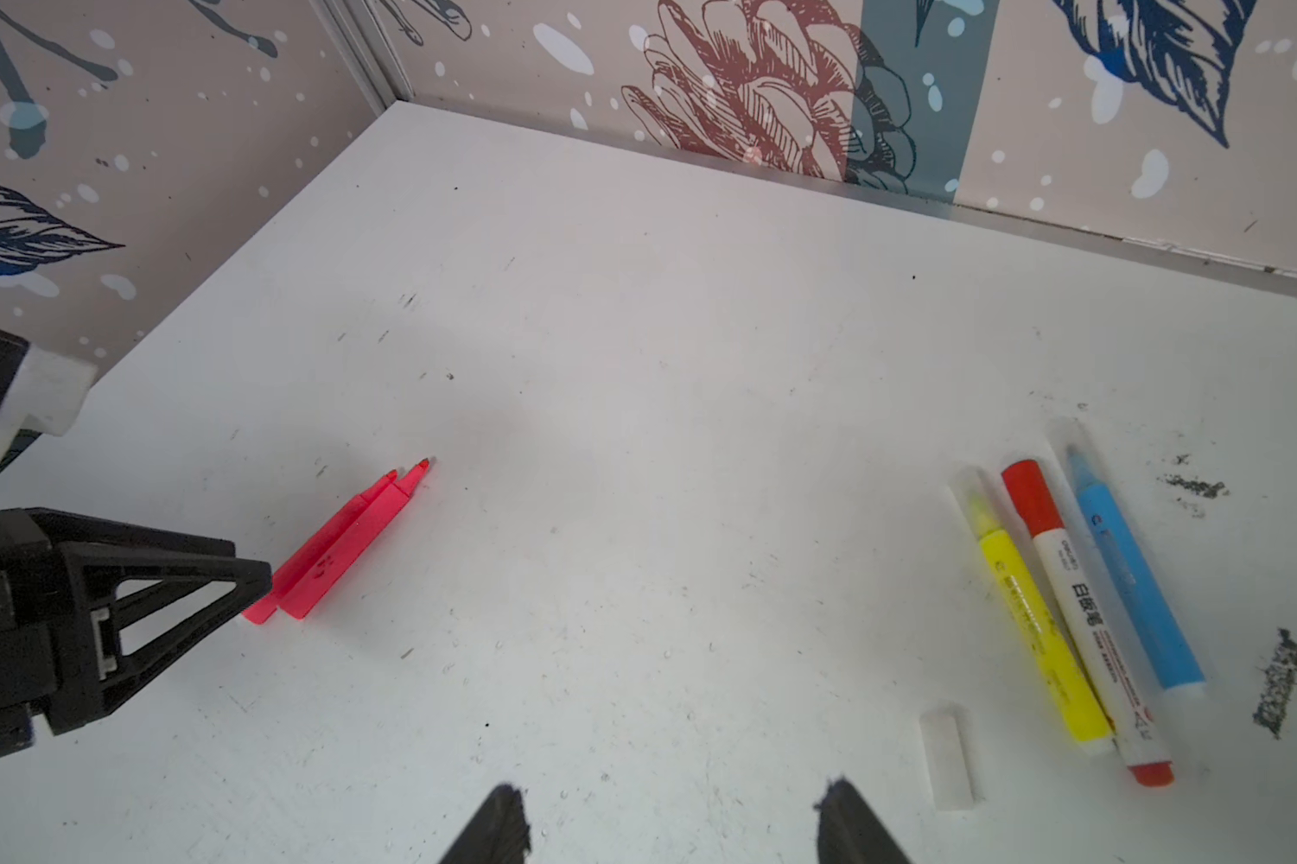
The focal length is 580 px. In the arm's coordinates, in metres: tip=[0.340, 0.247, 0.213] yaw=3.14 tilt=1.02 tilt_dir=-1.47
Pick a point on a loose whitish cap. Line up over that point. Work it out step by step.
Loose whitish cap: at (948, 756)
Spot straight below the gripper: (741, 838)
Offset right in the image: about 0.095 m
Offset up in the image: about 0.028 m
Image right, in the arm's axes = (cos(yaw), sin(yaw)) = (cos(3.14), sin(3.14)) = (-1.000, 0.002)
Image up, in the arm's axes = (-sin(yaw), cos(yaw)) = (-0.002, -1.000)
Move = offset right * image right + offset up * image up = 0.095 * (-1.000, 0.002) + 0.028 * (-0.002, -1.000) = (-0.095, -0.028) m
Goal = tip + move = (0.340, 0.247) + (-0.095, -0.028) = (0.245, 0.219) m
Length of the move = sqrt((-0.095)^2 + (-0.028)^2) = 0.099 m
Lined up before the move (within 0.02 m)? 0.099 >= 0.02, so no
